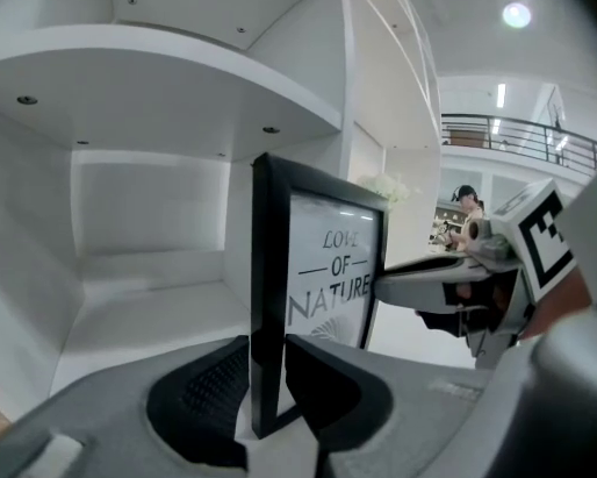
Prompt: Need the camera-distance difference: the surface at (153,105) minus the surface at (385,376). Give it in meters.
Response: approximately 0.026 m

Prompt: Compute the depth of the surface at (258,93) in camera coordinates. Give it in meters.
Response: approximately 0.088 m

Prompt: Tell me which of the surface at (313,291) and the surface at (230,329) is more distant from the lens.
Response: the surface at (230,329)

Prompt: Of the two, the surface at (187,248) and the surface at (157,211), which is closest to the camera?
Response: the surface at (157,211)

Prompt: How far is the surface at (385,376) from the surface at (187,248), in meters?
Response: approximately 0.331 m

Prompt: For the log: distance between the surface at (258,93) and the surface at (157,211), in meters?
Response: approximately 0.261 m

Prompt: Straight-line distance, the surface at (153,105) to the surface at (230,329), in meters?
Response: approximately 0.251 m

